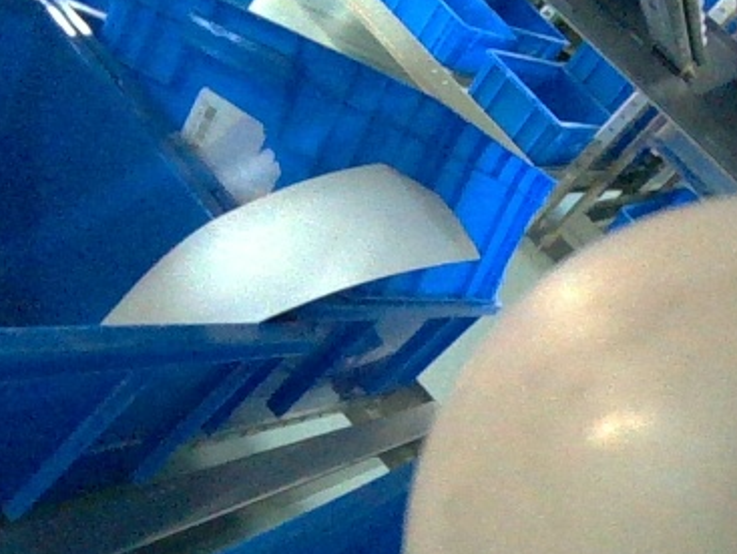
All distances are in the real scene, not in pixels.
**Determine the distance from the point at [667, 243] to the point at [659, 302].**
0.8cm

**The point at [609, 31] nearer to the lens than the point at [539, 530]?
[1] Yes
[2] No**
2

**What distance is the point at [376, 113] from the camera at?
[1] 98.8cm
[2] 48.0cm
[3] 68.8cm
[4] 141.8cm**
3

**When you look at this picture and think about how far things are from the camera, which would you say is nearer, the point at [667, 243] or the point at [149, 259]?
[1] the point at [667, 243]
[2] the point at [149, 259]**
1

**please estimate depth for the point at [280, 155]
[1] 44.0cm
[2] 87.4cm
[3] 31.2cm
[4] 62.0cm**
4

**How far are the point at [539, 530] and the point at [609, 31] from each other?
[1] 33.8cm
[2] 51.8cm
[3] 79.5cm**
3

**How far is the point at [149, 259] to the point at [376, 113]?
[1] 22.0cm
[2] 11.1cm
[3] 5.6cm**
1

